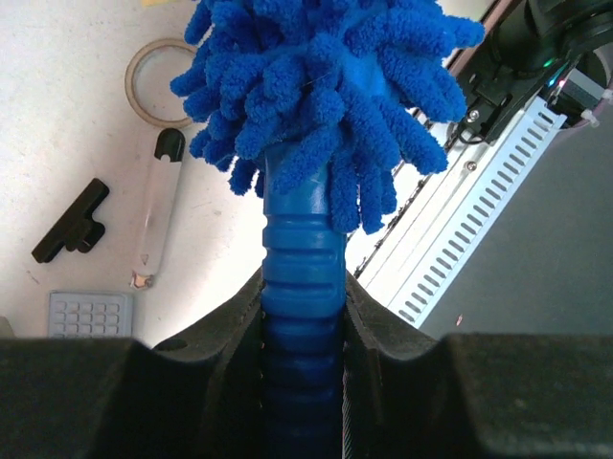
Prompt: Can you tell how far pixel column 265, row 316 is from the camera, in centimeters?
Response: 11 cm

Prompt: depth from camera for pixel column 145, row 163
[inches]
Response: 15 in

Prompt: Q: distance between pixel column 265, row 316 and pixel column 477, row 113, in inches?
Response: 14 in

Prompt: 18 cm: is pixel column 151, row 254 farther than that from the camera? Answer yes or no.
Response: yes

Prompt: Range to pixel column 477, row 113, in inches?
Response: 15 in

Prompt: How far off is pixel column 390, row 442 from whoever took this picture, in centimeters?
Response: 6 cm

